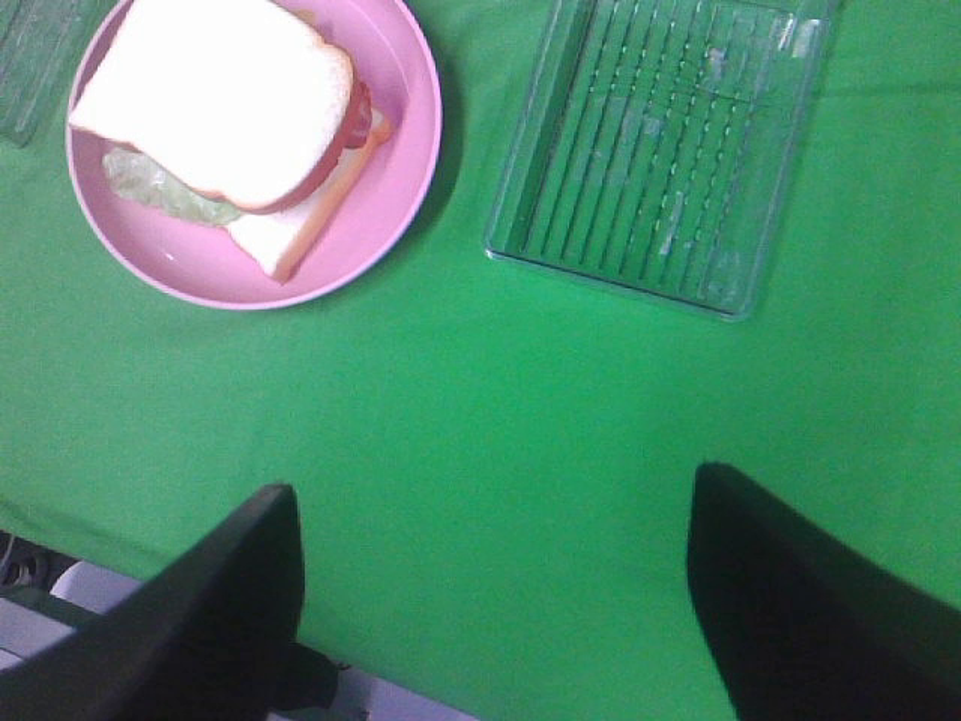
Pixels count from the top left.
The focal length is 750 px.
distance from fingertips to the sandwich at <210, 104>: 34.8 centimeters
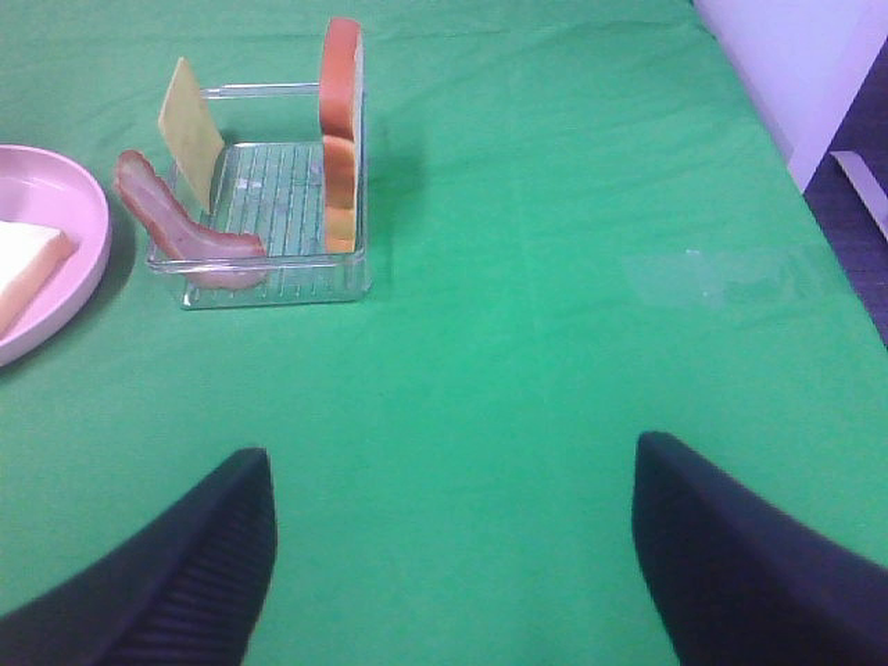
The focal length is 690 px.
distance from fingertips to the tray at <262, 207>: 43.2 centimeters
